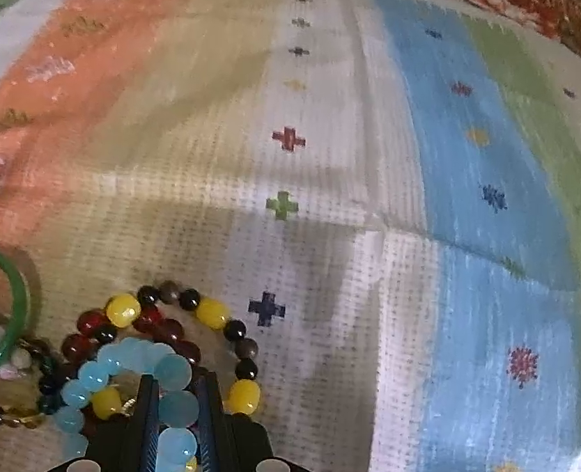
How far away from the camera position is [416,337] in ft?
0.635

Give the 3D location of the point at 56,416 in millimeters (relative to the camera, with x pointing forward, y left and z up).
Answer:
(145, 94, -74)

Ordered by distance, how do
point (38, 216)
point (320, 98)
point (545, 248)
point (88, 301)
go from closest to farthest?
point (88, 301) < point (38, 216) < point (545, 248) < point (320, 98)

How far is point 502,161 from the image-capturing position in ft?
0.961

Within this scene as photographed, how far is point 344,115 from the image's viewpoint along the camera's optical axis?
0.923ft

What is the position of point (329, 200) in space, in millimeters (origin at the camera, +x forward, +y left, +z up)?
(230, -21, 19)

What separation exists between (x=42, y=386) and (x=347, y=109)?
248 millimetres

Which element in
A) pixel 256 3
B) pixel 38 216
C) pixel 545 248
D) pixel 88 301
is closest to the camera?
pixel 88 301

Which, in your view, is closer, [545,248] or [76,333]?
[76,333]

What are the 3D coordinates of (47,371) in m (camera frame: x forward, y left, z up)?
(0.157, 0.104, -0.058)

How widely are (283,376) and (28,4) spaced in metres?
0.445

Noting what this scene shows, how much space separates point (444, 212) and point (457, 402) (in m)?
0.110

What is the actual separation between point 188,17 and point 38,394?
0.332 metres

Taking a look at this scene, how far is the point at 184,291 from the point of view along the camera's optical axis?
0.179 m

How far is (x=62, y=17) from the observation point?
0.331 metres

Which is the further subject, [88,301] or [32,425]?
[88,301]

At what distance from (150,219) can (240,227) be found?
46 millimetres

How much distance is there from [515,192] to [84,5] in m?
0.411

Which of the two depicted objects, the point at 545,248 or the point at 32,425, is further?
the point at 545,248

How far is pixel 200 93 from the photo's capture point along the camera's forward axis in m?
0.276

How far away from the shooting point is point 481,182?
27.2cm

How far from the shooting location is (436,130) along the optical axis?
0.293 meters

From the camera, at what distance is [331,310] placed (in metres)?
0.195
